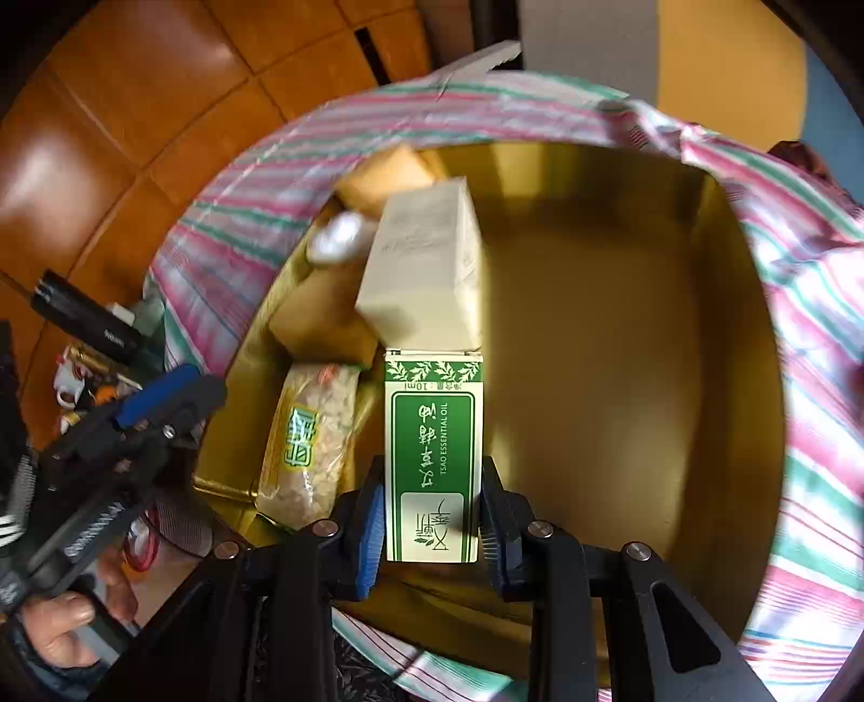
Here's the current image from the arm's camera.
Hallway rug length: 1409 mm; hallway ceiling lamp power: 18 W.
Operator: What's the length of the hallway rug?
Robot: 1409 mm
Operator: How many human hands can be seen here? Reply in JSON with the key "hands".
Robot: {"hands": 1}
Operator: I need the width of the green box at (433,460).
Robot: 1.2 in
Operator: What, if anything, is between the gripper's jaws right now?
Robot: The gripper is holding a green and white box labelled as essential oil.
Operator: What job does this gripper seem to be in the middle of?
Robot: Moving small packaged items into or out of a bin
